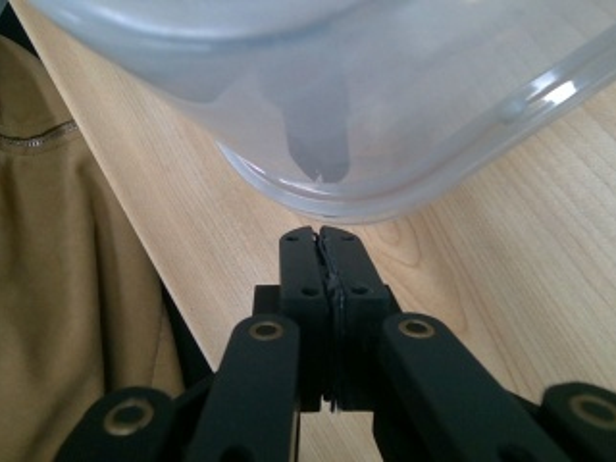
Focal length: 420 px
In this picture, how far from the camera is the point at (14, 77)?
Roughly 285 mm.

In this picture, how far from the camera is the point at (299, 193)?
Roughly 212 mm.

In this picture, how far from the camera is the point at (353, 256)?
Roughly 98 mm.

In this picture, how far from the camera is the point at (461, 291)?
Roughly 194 mm.

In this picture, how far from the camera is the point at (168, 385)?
Roughly 279 mm.

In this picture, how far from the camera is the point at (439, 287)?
Roughly 196 mm.

